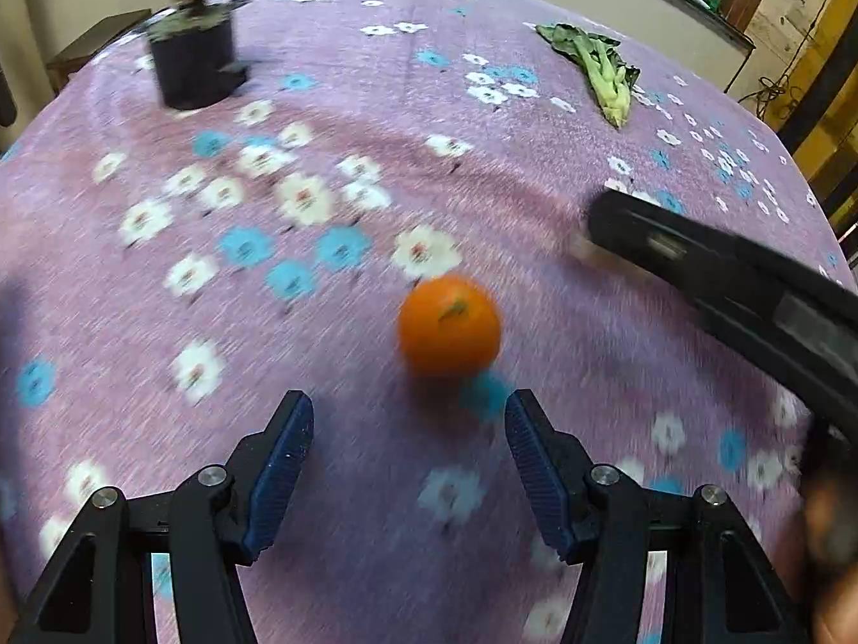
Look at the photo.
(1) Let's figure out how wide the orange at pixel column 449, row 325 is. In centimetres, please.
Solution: 3.5 cm wide.
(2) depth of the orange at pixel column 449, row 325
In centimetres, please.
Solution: The camera is 12.3 cm from the orange at pixel column 449, row 325.
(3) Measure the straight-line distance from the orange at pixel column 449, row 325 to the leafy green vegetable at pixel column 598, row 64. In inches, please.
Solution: 12.4 in
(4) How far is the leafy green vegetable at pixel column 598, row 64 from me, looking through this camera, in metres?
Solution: Close to 0.284 m.
